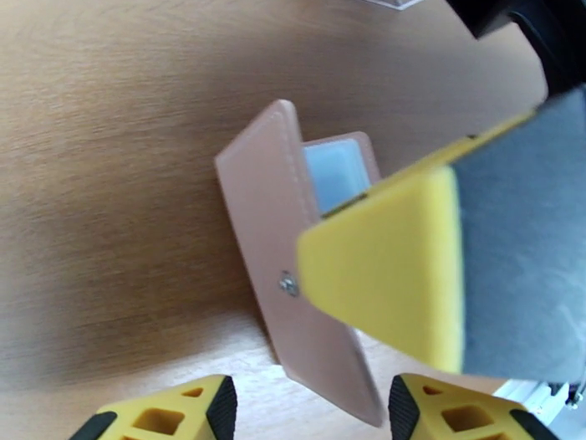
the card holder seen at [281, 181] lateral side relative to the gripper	left
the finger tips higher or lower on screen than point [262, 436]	higher
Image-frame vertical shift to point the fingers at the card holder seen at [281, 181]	up
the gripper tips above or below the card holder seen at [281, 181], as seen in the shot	below
